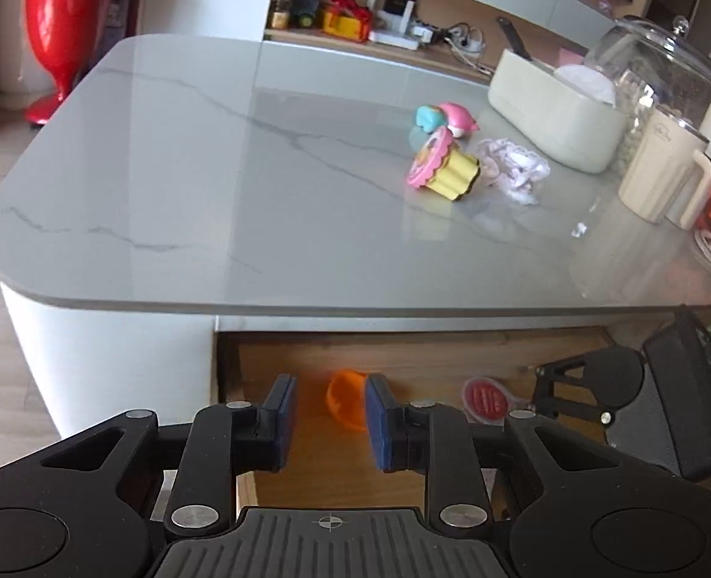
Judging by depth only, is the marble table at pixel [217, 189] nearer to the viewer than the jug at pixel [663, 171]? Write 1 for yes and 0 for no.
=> 1
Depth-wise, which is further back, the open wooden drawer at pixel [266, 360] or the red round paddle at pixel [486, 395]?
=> the red round paddle
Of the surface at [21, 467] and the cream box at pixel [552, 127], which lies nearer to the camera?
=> the surface at [21, 467]
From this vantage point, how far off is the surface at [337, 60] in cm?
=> 63.1 cm
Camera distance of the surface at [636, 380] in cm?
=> 26.6 cm
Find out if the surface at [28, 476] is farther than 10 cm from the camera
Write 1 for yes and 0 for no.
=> 0
